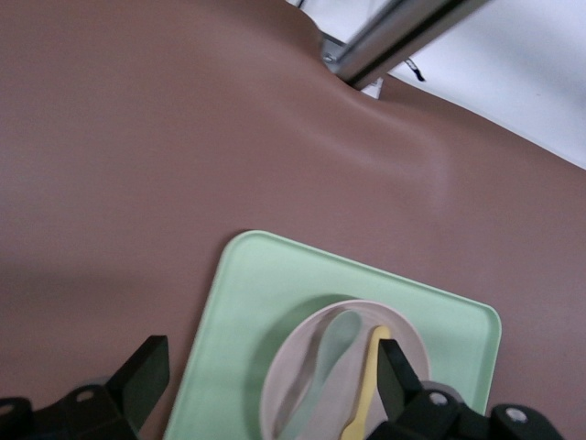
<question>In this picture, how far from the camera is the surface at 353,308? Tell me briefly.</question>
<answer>Depth: 37.2 centimetres.</answer>
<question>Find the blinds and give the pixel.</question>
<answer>The camera can't see the blinds from here.</answer>
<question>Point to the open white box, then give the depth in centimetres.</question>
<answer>I can't spot any open white box.</answer>
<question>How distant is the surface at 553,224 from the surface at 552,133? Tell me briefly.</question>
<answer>roughly 13.5 centimetres</answer>
